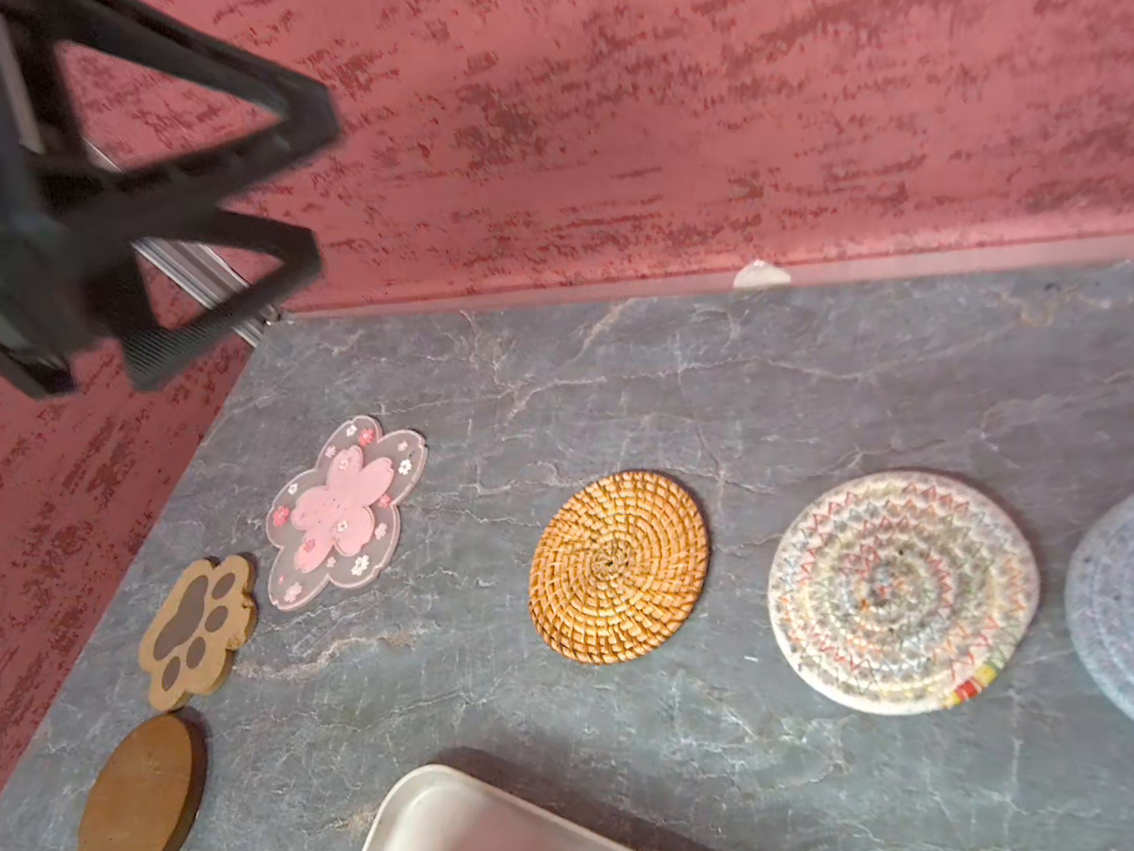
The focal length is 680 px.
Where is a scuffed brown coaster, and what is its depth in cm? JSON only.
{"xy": [208, 615], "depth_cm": 52.2}
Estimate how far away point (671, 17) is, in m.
0.32
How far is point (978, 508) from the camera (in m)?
0.29
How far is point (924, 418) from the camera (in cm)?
32.6
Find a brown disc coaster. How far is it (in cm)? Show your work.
Pixel: (621, 557)
Opposite edges: (587, 663), (650, 473)
Apparent size = √((650 − 587)² + (663 − 473)²) = 200 px
True size ≈ 10.5 cm
Distance from the camera = focal length × true size ÷ apparent size = 680 × 10.5 ÷ 200 = 35.7 cm
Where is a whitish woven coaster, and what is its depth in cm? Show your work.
Pixel: (901, 565)
Opposite edges: (840, 701), (959, 482)
Apparent size = √((959 − 840)² + (701 − 482)²) = 249 px
True size ≈ 10.6 cm
Distance from the camera = focal length × true size ÷ apparent size = 680 × 10.6 ÷ 249 = 28.9 cm
